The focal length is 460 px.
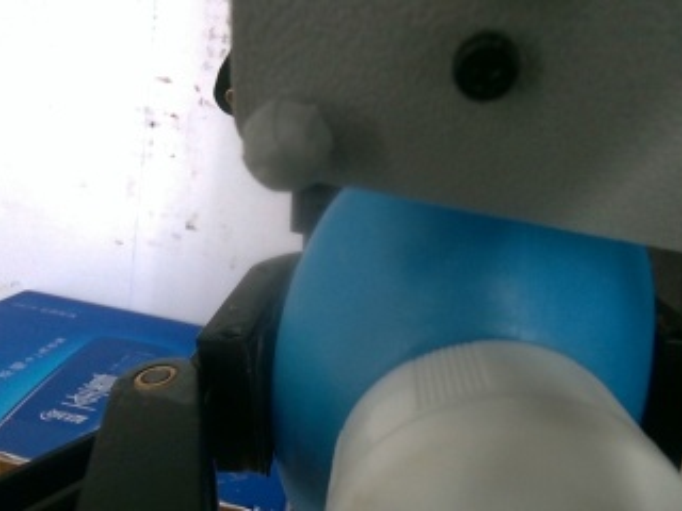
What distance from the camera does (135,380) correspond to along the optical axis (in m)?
0.076

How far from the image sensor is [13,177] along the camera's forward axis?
36.3 centimetres

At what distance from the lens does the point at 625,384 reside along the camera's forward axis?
7.0cm

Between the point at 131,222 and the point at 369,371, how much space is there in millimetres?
337

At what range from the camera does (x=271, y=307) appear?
0.302ft

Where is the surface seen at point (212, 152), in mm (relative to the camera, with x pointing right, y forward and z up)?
(-92, 341, 74)

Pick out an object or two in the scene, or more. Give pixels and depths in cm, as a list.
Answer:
- white ribbed cap (495,437): 5.0 cm
- carton (58,369): 29.6 cm

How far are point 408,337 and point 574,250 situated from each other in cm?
3.0

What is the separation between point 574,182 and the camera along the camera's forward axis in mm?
49

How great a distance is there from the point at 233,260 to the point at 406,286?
1.006 feet

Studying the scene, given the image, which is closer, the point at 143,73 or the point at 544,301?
the point at 544,301

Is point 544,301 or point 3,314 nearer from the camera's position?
point 544,301

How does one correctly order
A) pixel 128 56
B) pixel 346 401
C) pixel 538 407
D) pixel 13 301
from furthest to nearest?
pixel 13 301 → pixel 128 56 → pixel 346 401 → pixel 538 407

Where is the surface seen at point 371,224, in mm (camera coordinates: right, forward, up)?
(5, 77, 5)

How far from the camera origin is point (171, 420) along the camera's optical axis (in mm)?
65

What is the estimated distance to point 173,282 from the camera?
0.374 metres

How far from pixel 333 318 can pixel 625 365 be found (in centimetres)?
4.7

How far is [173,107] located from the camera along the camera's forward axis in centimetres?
33.5
